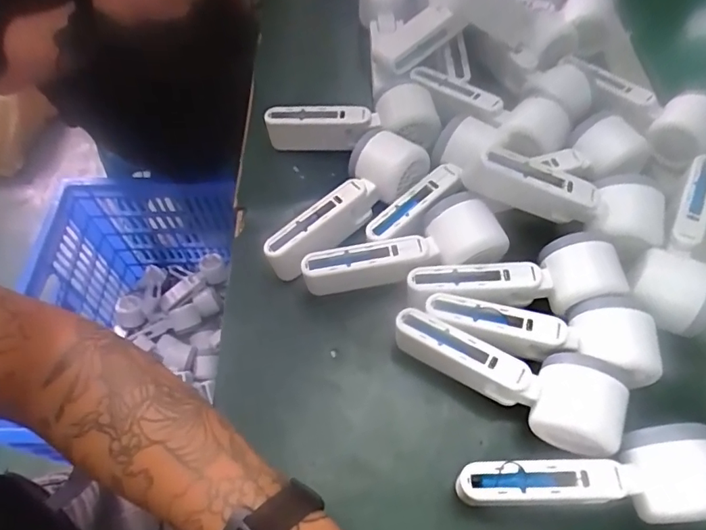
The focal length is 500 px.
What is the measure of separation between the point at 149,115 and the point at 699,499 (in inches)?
39.02

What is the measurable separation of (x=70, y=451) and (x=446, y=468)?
0.250m

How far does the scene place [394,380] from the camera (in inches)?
15.41

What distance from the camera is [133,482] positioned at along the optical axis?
0.298 meters

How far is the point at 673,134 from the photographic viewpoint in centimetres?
46.7

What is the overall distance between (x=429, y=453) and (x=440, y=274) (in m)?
0.134

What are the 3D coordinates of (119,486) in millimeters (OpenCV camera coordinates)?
(-142, 134, 303)

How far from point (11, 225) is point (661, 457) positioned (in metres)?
1.438

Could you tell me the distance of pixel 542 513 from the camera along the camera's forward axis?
13.30 inches

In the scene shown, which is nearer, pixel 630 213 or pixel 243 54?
pixel 630 213

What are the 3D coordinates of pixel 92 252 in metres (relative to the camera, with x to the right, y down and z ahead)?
(-0.492, -0.024, 0.949)

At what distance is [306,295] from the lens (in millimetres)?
428

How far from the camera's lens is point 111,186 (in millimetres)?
853

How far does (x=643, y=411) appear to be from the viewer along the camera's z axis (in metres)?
0.361

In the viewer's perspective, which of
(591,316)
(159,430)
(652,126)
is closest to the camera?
(159,430)

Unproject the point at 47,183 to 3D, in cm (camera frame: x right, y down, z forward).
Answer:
(-74.9, -19.9, 123.1)

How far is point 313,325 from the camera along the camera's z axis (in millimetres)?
422

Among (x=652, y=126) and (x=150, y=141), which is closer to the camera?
(x=652, y=126)

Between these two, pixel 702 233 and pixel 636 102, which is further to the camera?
pixel 636 102

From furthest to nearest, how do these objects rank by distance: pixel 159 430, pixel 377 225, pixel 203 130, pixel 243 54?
pixel 203 130
pixel 243 54
pixel 377 225
pixel 159 430

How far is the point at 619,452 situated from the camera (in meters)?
0.330

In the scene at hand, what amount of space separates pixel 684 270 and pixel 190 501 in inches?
14.63

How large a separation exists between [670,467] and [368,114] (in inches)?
13.90
